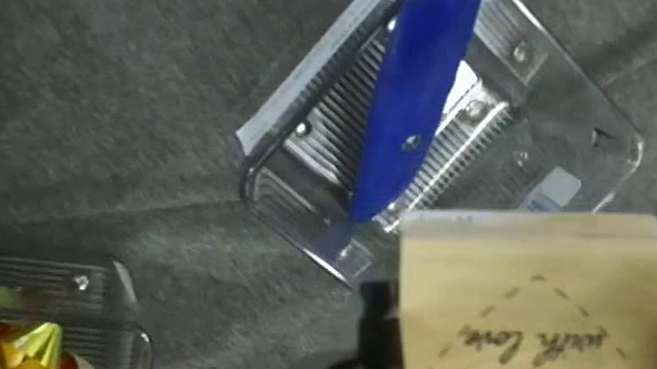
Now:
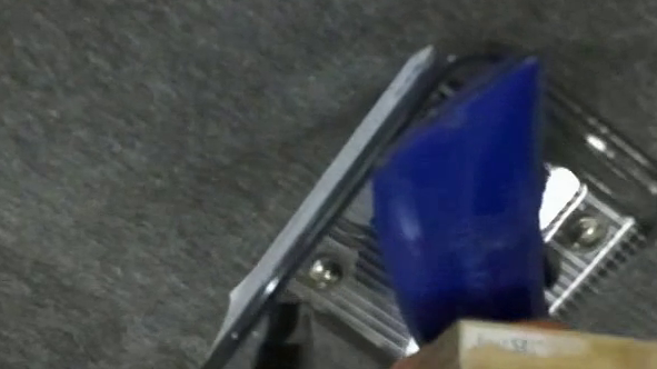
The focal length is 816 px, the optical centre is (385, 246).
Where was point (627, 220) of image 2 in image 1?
[503, 104]
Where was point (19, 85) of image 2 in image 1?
out of view
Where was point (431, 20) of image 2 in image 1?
out of view
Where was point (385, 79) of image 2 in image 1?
out of view
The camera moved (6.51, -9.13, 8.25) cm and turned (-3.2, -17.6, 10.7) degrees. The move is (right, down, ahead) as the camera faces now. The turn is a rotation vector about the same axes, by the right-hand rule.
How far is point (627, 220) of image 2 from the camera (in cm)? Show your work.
In image 1: (503, 104)
Lens distortion: small
Without the rotation = (503, 104) rotated by (3.2, 17.6, -10.7) degrees = (744, -6)
Shift in y = -6 - 220 = -226 px
Pixels from centre = -6 - 246 = -252 px
Depth = (focal length * move down - pixels from centre * move ahead) / shift = (816 * (-9.13) - (-252) * 8.25) / (-226) = (-7450.08 - (-2079)) / (-226) = -5371.08 / (-226) = 23.8 cm
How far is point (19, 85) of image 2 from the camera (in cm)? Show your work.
In image 1: out of view, so can't triangulate
Depth ~ 21.1 cm
